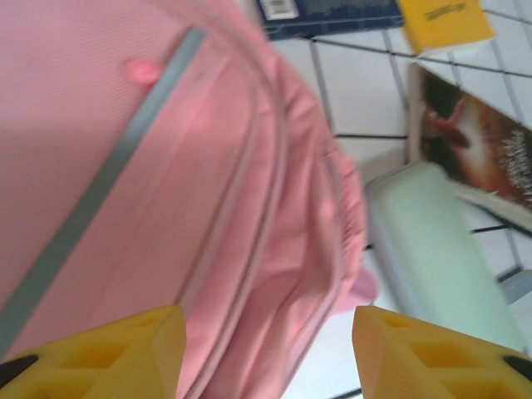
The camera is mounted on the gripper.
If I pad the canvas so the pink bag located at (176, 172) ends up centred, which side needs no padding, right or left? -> Right
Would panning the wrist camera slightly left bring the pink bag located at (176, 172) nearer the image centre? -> Yes
